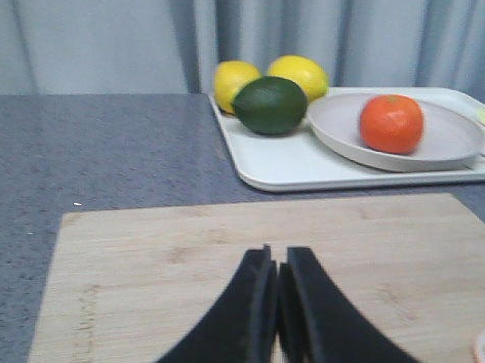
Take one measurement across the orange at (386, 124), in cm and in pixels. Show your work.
Actual size ≈ 6.6 cm
Edge pixels: (359, 124), (422, 124)
Apparent size = 422 - 359 = 63 px
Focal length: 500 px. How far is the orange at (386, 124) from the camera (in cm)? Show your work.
Depth = focal length × actual size / apparent size = 500 × 6.6 / 63 = 52.4 cm
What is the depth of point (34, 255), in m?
0.360
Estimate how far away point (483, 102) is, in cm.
76.4
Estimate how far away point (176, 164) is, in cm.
50.4
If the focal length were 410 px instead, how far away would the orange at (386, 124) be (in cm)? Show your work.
Depth = focal length × actual size / apparent size = 410 × 6.6 / 63 = 43.0 cm
